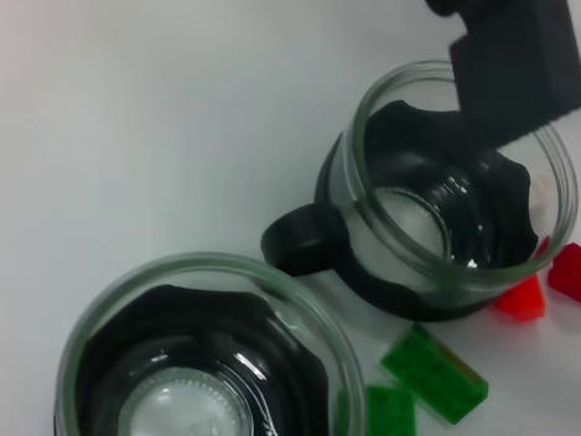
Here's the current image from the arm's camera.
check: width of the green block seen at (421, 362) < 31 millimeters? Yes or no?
Yes.
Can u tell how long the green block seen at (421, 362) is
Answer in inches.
1.3 inches.
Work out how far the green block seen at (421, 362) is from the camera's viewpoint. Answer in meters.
0.246 meters.
